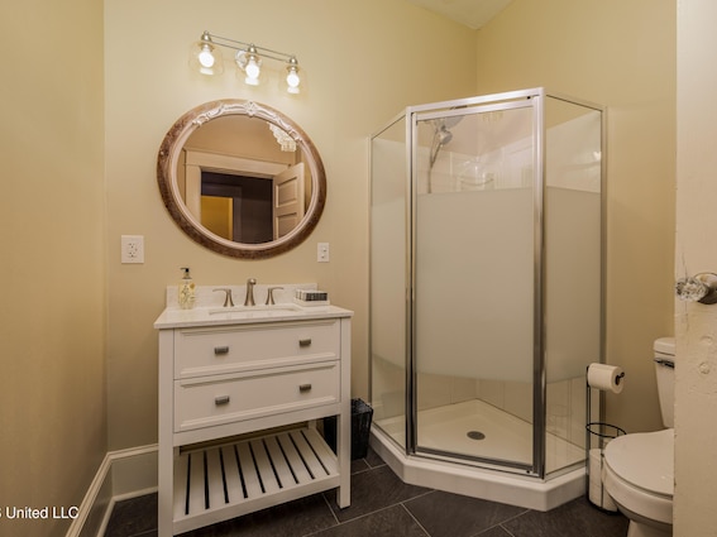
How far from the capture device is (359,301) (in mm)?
2203

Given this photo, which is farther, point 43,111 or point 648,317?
point 648,317

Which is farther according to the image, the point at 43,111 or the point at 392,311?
the point at 392,311

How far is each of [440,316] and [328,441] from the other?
0.93 m

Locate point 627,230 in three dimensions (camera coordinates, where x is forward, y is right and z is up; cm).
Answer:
(170, 130, 18)

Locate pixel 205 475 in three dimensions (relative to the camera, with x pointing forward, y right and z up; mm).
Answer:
(1633, -666, -908)

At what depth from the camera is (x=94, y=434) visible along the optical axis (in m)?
1.53

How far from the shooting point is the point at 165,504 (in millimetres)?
1352

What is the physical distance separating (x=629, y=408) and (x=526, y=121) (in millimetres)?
1455

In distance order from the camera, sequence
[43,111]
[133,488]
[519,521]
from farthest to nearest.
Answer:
[133,488], [519,521], [43,111]

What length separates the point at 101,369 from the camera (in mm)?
1653

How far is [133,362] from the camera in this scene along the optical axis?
1.75m

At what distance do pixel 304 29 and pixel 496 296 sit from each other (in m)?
1.79

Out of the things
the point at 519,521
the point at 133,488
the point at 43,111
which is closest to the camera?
the point at 43,111

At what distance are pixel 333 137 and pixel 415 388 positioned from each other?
148cm

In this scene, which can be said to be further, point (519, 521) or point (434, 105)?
point (434, 105)

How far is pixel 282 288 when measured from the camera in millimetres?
1978

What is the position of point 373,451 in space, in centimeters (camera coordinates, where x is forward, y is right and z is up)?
(205, 9, -103)

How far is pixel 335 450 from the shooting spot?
6.44 feet

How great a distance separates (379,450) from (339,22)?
2464 millimetres

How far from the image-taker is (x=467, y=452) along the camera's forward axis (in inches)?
69.7

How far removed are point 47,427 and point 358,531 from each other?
113cm

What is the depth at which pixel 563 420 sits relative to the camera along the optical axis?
69.4 inches
